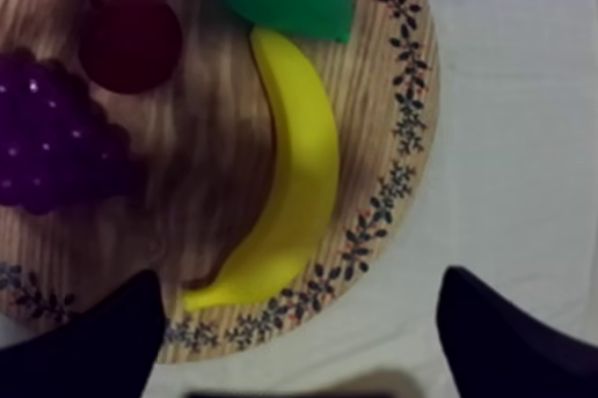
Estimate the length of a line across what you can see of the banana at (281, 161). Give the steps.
True size ≈ 12.4 cm
Edges: (244, 303), (308, 60)
Size in pixels = √((308 - 244)² + (303 - 60)²) = 251 px
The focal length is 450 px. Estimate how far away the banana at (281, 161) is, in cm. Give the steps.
Distance = focal length · true size / size in pixels = 450 · 12.4 / 251 = 22.2 cm
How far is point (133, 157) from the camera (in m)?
0.211
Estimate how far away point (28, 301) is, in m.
0.195
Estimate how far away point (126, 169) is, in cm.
19.1
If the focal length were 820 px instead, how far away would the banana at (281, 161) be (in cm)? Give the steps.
Distance = focal length · true size / size in pixels = 820 · 12.4 / 251 = 40.5 cm
